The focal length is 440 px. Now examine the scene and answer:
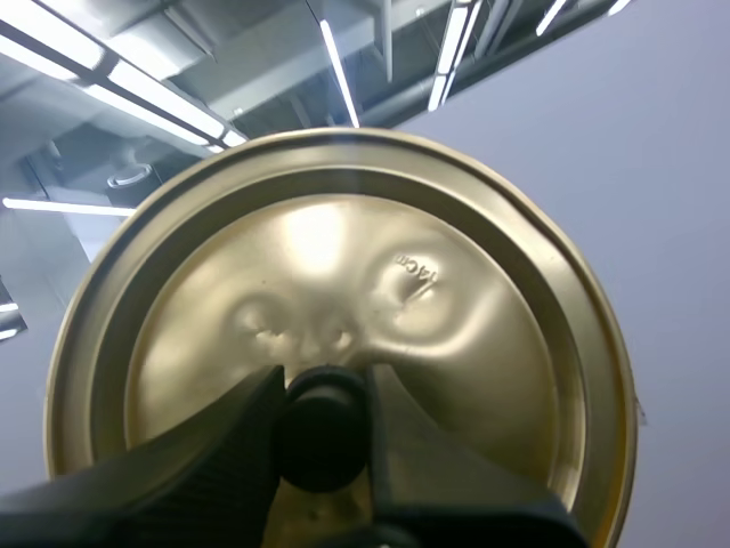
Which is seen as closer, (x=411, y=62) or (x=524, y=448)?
(x=524, y=448)

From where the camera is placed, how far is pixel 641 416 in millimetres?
384

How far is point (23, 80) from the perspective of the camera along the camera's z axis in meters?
2.02

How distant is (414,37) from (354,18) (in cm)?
66.5

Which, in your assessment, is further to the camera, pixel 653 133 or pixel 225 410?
pixel 653 133

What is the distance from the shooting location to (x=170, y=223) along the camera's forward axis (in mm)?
134

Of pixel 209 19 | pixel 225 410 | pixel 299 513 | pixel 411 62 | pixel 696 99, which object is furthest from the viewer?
pixel 411 62

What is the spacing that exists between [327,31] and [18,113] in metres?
1.71

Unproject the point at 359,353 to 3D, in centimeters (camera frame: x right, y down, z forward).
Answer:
(-0.4, 2.5, 13.5)

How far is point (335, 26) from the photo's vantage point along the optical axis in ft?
8.84

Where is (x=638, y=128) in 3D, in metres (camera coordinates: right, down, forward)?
(0.228, -0.123, 0.378)

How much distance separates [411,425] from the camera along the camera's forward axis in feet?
0.28

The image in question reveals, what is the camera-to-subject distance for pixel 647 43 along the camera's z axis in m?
0.38

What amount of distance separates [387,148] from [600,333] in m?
0.08

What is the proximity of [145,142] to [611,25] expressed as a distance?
9.784ft

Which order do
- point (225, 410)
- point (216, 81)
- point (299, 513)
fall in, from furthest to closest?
point (216, 81)
point (299, 513)
point (225, 410)

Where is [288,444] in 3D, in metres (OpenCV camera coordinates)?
(-0.021, 0.043, 0.110)

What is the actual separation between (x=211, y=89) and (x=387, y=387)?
309.0 centimetres

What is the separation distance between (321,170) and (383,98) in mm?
3417

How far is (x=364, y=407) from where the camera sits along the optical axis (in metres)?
0.11

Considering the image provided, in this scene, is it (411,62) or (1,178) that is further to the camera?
(411,62)

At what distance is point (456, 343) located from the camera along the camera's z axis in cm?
13.5

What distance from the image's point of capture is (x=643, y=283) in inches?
14.65
